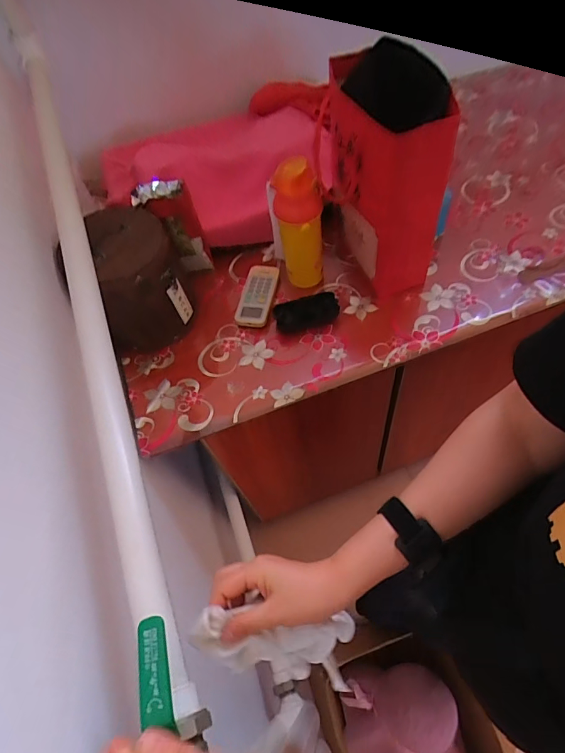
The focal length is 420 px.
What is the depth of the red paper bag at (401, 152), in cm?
65.2
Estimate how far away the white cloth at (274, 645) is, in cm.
37.9
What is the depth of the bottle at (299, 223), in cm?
67.3
